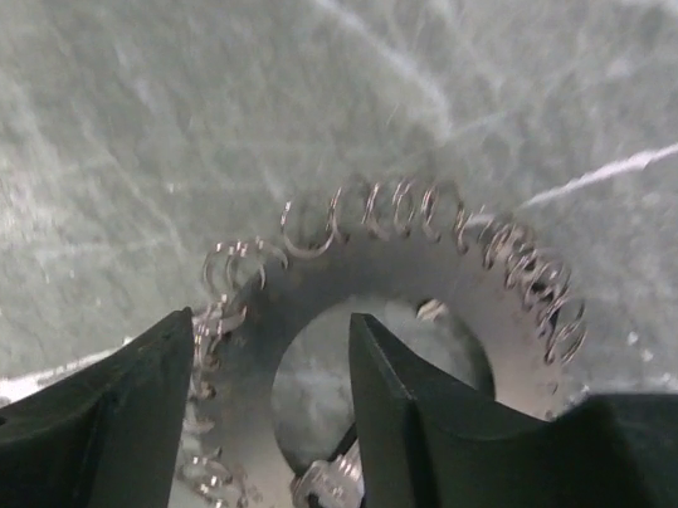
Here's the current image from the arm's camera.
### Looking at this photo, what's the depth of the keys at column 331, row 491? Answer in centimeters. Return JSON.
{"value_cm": 21.8}

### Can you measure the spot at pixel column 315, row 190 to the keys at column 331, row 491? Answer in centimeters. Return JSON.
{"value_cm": 11.9}

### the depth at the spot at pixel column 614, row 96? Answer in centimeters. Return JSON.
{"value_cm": 22.1}

